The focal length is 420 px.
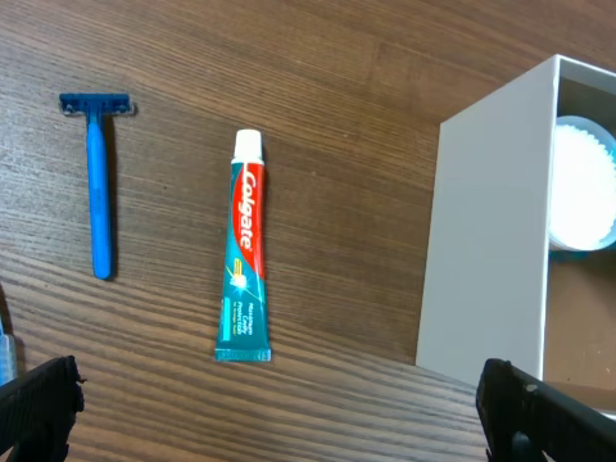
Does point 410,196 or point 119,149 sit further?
point 410,196

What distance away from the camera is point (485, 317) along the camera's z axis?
0.782 ft

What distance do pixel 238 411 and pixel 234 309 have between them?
0.065 meters

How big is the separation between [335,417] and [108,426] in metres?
0.141

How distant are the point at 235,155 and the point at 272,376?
143mm

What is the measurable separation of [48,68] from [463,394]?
355mm

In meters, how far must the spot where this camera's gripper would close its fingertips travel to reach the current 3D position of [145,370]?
0.181

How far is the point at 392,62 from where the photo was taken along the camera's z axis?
32.2cm

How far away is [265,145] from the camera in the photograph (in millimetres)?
283

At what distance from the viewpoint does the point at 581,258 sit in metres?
0.353

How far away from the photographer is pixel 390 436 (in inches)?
11.22

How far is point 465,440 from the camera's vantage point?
0.989ft

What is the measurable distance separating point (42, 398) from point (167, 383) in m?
0.182

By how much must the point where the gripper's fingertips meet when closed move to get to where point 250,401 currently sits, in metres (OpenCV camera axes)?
(-0.029, 0.073, 0.165)

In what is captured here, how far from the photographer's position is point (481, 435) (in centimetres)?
30.6

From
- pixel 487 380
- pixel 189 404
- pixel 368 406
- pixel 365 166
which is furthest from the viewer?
pixel 365 166

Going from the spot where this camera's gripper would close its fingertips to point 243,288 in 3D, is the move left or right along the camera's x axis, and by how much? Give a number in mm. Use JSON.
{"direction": "left", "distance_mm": 33}

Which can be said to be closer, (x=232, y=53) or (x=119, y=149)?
(x=119, y=149)

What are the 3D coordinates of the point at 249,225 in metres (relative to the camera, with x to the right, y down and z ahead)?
(-0.036, -0.003, 0.255)

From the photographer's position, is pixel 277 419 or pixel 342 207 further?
pixel 342 207

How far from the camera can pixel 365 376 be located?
0.285 m

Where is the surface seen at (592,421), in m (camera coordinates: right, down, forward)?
(0.044, 0.030, 0.067)

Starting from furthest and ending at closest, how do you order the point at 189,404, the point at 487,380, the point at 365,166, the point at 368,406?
the point at 365,166 → the point at 368,406 → the point at 189,404 → the point at 487,380

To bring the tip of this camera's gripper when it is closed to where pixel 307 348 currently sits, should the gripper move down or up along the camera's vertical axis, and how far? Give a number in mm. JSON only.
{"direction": "down", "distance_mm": 43}

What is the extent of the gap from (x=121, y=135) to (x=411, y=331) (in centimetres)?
23.5

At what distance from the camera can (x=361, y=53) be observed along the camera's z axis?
12.40 inches

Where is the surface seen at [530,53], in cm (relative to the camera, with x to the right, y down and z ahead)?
(18.8, -15.1, 36.4)
